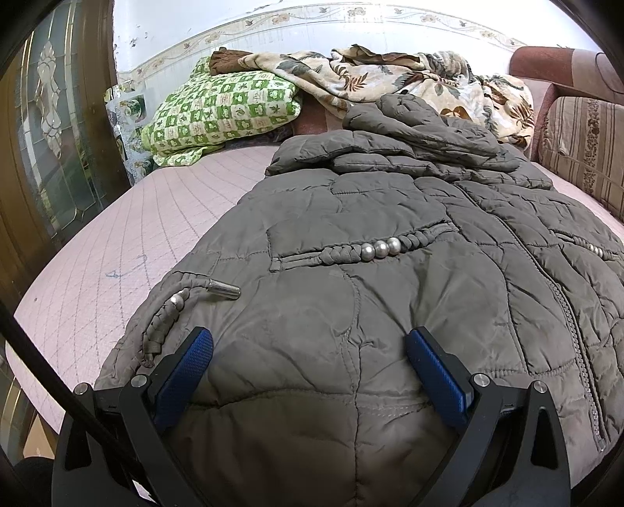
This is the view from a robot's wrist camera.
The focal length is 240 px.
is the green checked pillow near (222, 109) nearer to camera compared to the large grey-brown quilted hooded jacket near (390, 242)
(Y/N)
N.
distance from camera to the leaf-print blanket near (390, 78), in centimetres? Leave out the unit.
52.0
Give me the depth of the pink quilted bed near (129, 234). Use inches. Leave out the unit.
11.2
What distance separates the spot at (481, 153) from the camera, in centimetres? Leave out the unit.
25.0
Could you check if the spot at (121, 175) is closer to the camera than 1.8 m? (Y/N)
Y.
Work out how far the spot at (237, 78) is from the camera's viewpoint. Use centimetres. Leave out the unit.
50.2
